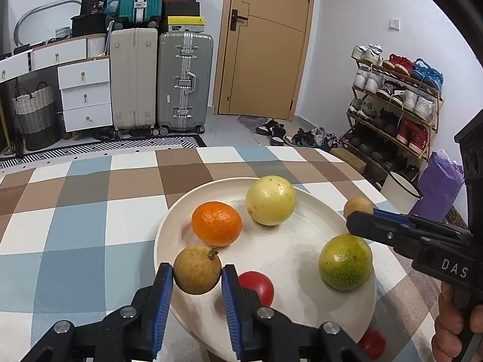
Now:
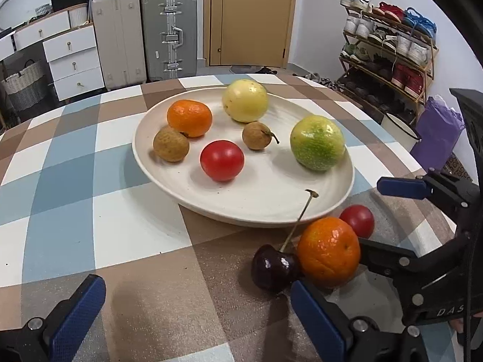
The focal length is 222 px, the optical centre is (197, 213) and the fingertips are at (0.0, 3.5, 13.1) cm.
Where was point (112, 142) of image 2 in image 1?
[125, 235]
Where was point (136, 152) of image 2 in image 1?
[157, 265]
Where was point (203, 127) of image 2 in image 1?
[230, 238]
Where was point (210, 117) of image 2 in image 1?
[239, 227]
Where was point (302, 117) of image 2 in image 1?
[327, 217]
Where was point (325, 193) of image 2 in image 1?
[347, 317]
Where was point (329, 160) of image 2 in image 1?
[356, 284]
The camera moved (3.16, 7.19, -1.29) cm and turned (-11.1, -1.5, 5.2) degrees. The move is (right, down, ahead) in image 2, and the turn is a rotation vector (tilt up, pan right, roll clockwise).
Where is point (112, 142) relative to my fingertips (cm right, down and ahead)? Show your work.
Match in image 1: (125, 235)
Lens distortion: too large to triangulate
Depth by eye ≈ 24.9 cm
Right of the camera ≈ -10.5 cm
Down from the camera ≈ -8.7 cm
Offset = (right, down, depth) - fingertips = (-10.5, -8.7, 24.9) - (0.0, 3.5, 13.1) = (-10.5, -12.2, 11.8) cm
Between the fingers? no
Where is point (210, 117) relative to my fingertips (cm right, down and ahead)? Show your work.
Match in image 1: (239, 227)
Lens distortion: too large to triangulate
Depth by eye ≈ 22.6 cm
Right of the camera ≈ 1.4 cm
Down from the camera ≈ -10.5 cm
Offset = (right, down, depth) - fingertips = (1.4, -10.5, 22.6) - (0.0, 3.5, 13.1) = (1.4, -14.0, 9.5) cm
Between the fingers? no
